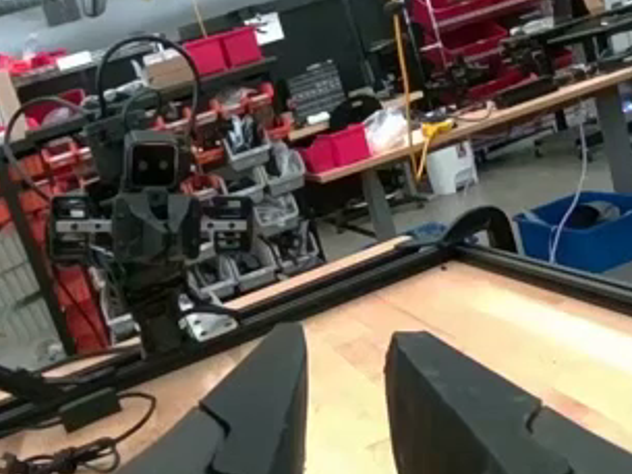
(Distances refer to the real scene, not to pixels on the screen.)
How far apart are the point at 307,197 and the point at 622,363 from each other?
1.991 metres

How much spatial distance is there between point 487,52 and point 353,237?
1.452m

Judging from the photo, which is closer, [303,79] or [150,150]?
[150,150]

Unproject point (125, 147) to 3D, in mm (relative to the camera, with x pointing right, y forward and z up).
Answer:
(-173, 598, 80)

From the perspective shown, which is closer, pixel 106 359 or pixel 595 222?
pixel 106 359

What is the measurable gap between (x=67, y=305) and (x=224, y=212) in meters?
2.010

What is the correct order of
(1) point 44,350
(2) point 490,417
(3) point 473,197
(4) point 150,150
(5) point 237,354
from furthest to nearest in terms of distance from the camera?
(3) point 473,197 > (1) point 44,350 > (5) point 237,354 > (4) point 150,150 > (2) point 490,417

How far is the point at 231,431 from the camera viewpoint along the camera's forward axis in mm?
68

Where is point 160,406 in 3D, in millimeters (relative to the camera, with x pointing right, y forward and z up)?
(-156, 664, -169)

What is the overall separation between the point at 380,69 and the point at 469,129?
2.294 metres

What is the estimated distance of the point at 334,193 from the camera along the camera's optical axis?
8.696 ft

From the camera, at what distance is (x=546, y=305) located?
0.640 m

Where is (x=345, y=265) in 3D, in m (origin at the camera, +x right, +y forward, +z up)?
(0.037, 0.888, -0.038)

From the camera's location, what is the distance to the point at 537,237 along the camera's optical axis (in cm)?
275.6

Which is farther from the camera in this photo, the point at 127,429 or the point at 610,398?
the point at 127,429

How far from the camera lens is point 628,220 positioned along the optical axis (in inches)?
103.76

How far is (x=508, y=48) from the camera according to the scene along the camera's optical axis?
397.7cm

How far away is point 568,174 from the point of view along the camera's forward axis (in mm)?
3809

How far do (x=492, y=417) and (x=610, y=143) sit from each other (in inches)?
126.77

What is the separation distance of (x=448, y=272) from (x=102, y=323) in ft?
6.160

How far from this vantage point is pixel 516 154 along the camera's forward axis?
4.774 metres

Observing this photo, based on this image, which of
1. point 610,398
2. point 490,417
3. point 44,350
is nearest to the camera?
point 490,417

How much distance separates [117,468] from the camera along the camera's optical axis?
1.862 feet
